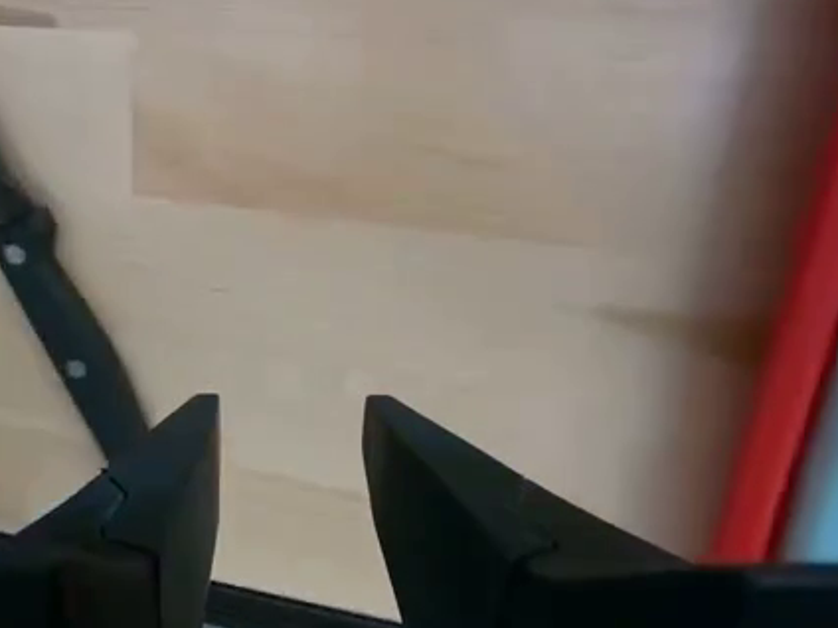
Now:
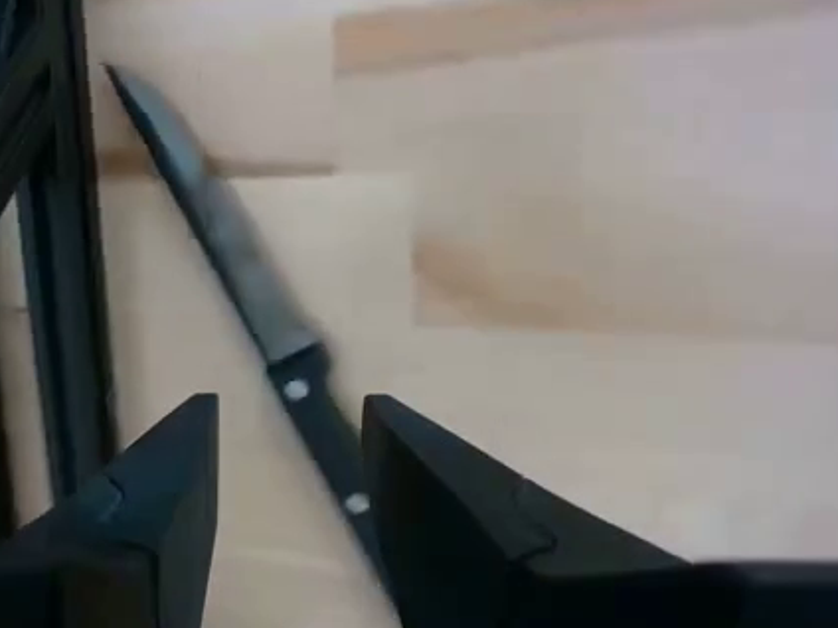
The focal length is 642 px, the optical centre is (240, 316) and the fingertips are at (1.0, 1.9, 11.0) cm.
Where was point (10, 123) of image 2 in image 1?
out of view
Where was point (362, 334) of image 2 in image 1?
[86, 200]
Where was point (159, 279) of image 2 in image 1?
out of view
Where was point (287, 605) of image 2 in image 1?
[9, 463]
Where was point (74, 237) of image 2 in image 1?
out of view
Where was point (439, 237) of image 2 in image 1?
[164, 107]
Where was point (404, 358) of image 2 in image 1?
[125, 227]
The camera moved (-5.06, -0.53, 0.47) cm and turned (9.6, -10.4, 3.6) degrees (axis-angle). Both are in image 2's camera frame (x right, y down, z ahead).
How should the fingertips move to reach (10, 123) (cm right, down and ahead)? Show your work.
In image 1: out of view, so can't triangulate
Estimated depth ~ 18.4 cm
Right of the camera = (x - centre x) * depth / focal length = (10 - 240) * 18.4 / 642 = -6.6 cm
Down from the camera = (y - centre y) * depth / focal length = (123 - 316) * 18.4 / 642 = -5.5 cm
From the fingertips = (right, down, depth) - fingertips = (-6.6, -5.5, 18.4) - (1.0, 1.9, 11.0) = (-7.6, -7.4, 7.4) cm
Between the fingers? no
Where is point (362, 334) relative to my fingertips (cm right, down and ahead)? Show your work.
In image 1: (86, 200)
Lens distortion: small
Without the rotation = (86, 200) rotated by (-9.6, 10.4, -3.6) degrees = (204, 316)
Disparity in x = 204 - 362 = -158 px
Pixels from centre = 204 - 240 = -36 px
Depth = (focal length * move right - pixels from centre * move ahead) / disparity = (642 * (-5.06) - (-36) * 0.47) / (-158) = (-3248.52 - (-16.92)) / (-158) = -3231.6 / (-158) = 20.5 cm
Right of the camera = (x - centre x) * depth / focal length = (362 - 240) * 20.5 / 642 = 3.9 cm
Down from the camera = (y - centre y) * depth / focal length = (334 - 316) * 20.5 / 642 = 0.6 cm
From the fingertips = (right, down, depth) - fingertips = (3.9, 0.6, 20.5) - (1.0, 1.9, 11.0) = (2.9, -1.3, 9.5) cm
Between the fingers? no
